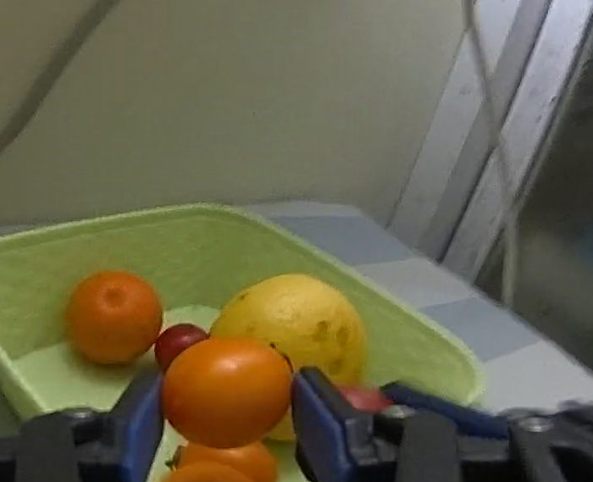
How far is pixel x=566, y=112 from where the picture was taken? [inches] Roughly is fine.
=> ~22 in
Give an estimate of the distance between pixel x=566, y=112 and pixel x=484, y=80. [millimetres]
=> ~226 mm
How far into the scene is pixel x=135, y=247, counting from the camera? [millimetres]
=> ~301 mm
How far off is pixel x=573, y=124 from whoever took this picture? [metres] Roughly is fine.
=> ~0.55 m
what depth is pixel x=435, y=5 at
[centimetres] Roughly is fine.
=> ~51 cm
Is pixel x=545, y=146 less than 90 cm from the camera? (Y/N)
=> Y
